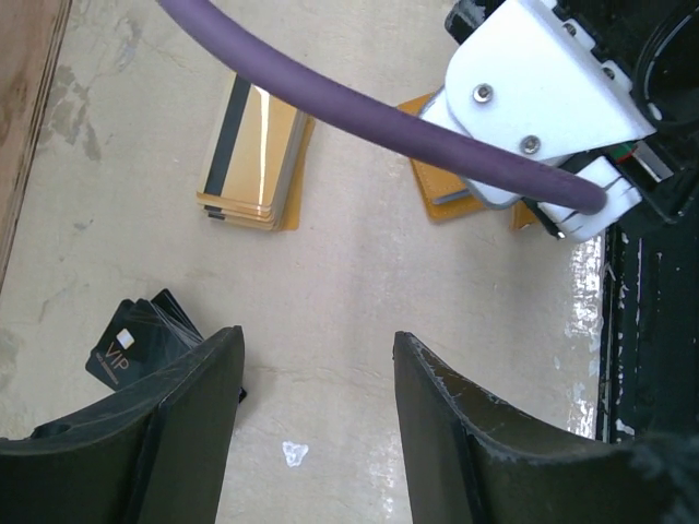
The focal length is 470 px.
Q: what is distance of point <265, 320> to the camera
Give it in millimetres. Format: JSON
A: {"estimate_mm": 317}
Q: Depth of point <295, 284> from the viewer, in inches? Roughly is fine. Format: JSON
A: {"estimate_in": 12}
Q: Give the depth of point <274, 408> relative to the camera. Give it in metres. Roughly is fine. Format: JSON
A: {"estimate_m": 0.31}
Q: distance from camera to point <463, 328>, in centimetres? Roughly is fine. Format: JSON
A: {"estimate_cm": 29}
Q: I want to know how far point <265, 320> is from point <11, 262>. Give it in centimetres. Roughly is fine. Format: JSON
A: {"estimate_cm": 22}
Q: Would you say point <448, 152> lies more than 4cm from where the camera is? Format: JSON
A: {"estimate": true}
